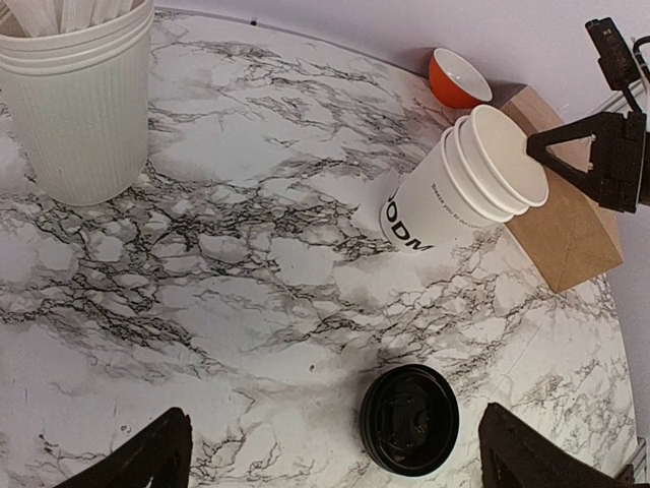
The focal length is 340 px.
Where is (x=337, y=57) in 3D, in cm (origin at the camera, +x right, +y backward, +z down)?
(0.9, -42.8, -27.0)

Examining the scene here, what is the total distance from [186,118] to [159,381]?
0.233 m

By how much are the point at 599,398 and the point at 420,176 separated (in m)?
0.482

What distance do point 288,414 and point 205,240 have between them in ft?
0.478

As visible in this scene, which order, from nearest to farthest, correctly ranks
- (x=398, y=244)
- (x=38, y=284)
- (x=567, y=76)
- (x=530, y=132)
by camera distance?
(x=38, y=284), (x=398, y=244), (x=530, y=132), (x=567, y=76)

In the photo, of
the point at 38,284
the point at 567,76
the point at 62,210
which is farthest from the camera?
the point at 567,76

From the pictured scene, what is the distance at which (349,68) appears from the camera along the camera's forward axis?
429 mm

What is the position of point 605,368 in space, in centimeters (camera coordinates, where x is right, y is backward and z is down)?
(47.1, -43.5, 20.2)

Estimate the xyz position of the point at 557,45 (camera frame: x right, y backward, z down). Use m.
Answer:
(0.413, -0.457, -0.376)

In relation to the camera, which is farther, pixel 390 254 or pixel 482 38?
pixel 482 38

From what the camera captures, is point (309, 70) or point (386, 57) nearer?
point (309, 70)

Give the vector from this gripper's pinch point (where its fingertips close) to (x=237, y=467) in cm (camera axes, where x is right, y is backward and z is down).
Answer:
(-6.6, -10.6, 9.6)

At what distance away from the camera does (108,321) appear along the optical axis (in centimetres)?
20.1

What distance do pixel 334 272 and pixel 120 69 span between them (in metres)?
0.222

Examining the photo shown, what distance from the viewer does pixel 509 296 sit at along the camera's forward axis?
0.379 metres

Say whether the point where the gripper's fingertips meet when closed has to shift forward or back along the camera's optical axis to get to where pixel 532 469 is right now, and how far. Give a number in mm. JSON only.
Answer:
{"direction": "back", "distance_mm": 33}

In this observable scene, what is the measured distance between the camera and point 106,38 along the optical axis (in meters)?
0.120

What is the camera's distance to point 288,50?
1.290ft

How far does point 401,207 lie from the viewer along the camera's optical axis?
0.295m

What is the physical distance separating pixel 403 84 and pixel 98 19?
44.5 centimetres

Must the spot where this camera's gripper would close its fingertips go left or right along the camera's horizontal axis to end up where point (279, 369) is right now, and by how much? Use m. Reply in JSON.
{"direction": "left", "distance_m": 0.039}

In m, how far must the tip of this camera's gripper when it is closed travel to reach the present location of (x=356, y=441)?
0.176

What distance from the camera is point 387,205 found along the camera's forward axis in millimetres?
324

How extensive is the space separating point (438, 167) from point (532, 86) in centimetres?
52.4

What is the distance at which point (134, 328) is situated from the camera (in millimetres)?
208

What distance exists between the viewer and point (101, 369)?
187 mm
